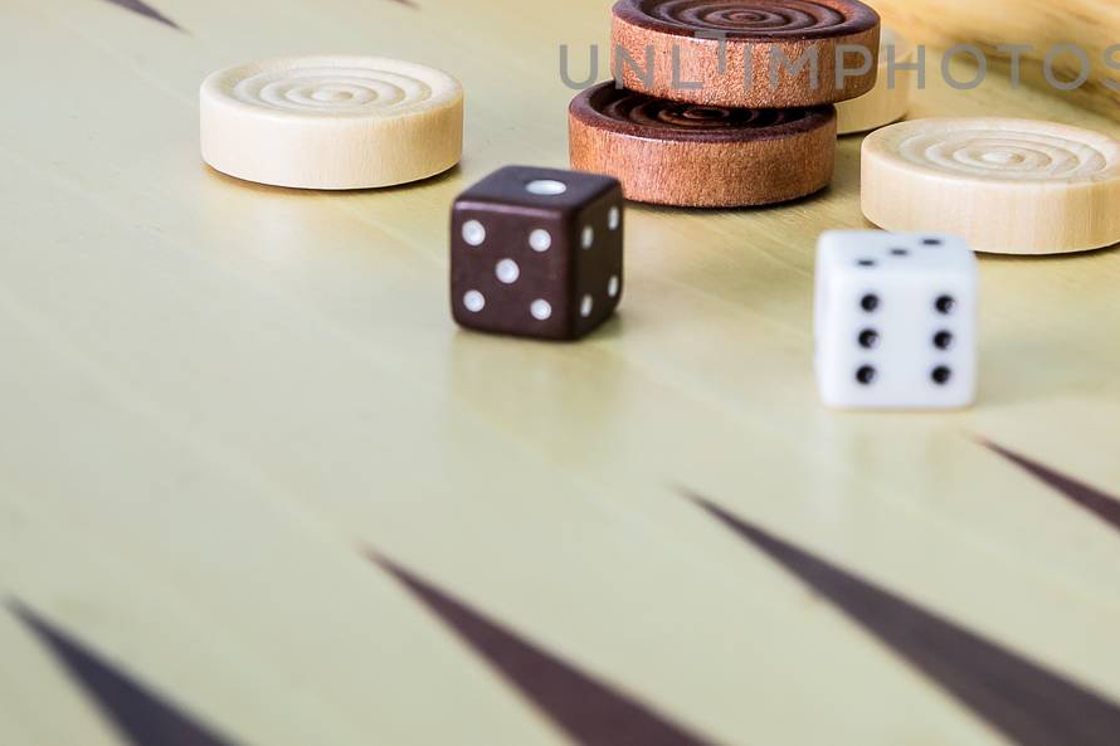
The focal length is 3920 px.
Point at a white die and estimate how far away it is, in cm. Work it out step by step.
Location: (895, 320)
Opposite edges: (880, 232), (911, 406)
Size in pixels = sqrt((911 - 880)^2 + (406 - 232)^2) = 177 px
Real size ≈ 1.8 cm
Depth = focal length * real size / size in pixels = 3920 * 1.8 / 177 = 39.9 cm
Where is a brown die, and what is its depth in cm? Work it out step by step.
Location: (537, 253)
Opposite edges: (454, 320), (619, 185)
Size in pixels = sqrt((619 - 454)^2 + (320 - 185)^2) = 213 px
Real size ≈ 2.2 cm
Depth = focal length * real size / size in pixels = 3920 * 2.2 / 213 = 40.5 cm
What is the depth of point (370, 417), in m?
0.391
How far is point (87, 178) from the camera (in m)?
0.450
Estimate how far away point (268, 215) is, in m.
0.442
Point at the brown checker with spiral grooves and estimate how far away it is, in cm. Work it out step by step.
Location: (744, 45)
Opposite edges: (613, 39), (877, 49)
Size in pixels = sqrt((877 - 613)^2 + (49 - 39)^2) = 264 px
Real size ≈ 3.0 cm
Depth = focal length * real size / size in pixels = 3920 * 3.0 / 264 = 44.5 cm
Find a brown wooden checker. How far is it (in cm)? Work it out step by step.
Location: (702, 149)
Opposite edges: (571, 136), (831, 161)
Size in pixels = sqrt((831 - 571)^2 + (161 - 136)^2) = 261 px
Real size ≈ 3.0 cm
Depth = focal length * real size / size in pixels = 3920 * 3.0 / 261 = 45.1 cm
